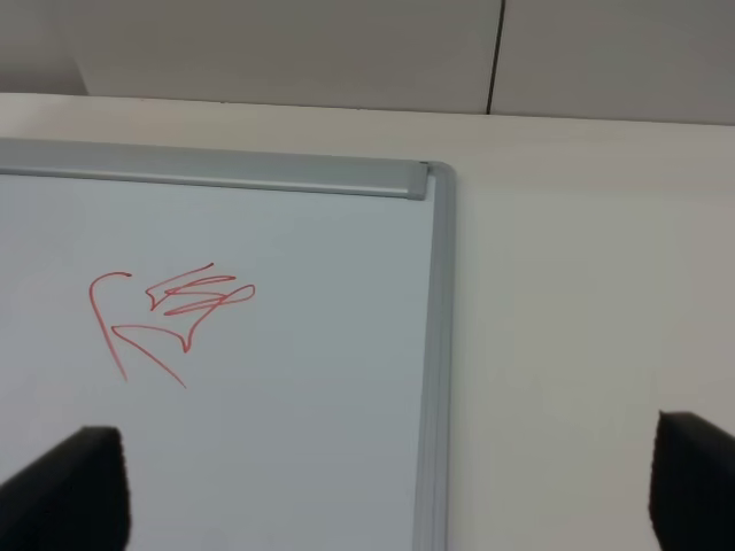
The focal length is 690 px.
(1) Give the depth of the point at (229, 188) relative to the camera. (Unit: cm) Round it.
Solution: The camera is 48cm from the point at (229, 188).
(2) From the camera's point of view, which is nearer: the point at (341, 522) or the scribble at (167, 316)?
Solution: The nearer one is the point at (341, 522).
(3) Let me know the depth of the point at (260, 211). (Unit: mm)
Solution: That's 456mm.
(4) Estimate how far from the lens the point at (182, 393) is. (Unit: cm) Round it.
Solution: The camera is 36cm from the point at (182, 393).
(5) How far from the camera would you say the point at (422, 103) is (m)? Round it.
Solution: 0.55m, roughly.
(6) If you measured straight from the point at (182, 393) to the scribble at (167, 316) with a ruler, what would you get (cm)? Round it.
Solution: Estimated: 6cm.
